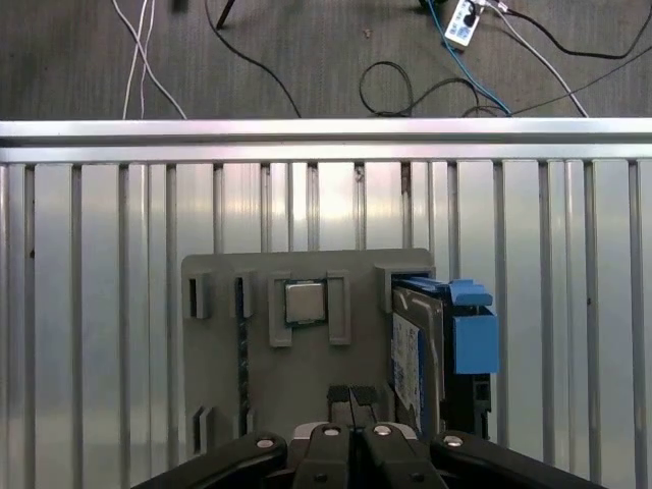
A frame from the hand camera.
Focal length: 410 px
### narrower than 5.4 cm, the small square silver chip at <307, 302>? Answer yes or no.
Yes

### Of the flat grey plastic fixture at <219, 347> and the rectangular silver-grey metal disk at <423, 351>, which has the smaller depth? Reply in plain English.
Comparing the flat grey plastic fixture at <219, 347> with the rectangular silver-grey metal disk at <423, 351>, the nearer to the camera is the rectangular silver-grey metal disk.

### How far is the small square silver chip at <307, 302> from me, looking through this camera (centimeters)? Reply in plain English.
From where the picture was taken, the small square silver chip at <307, 302> is about 32.4 cm away.

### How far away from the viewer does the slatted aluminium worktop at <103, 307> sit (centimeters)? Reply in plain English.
From where the picture was taken, the slatted aluminium worktop at <103, 307> is about 33.9 cm away.

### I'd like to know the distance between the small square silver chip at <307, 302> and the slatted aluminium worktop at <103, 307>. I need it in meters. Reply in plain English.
Between the small square silver chip at <307, 302> and the slatted aluminium worktop at <103, 307>, the distance is 0.173 m.

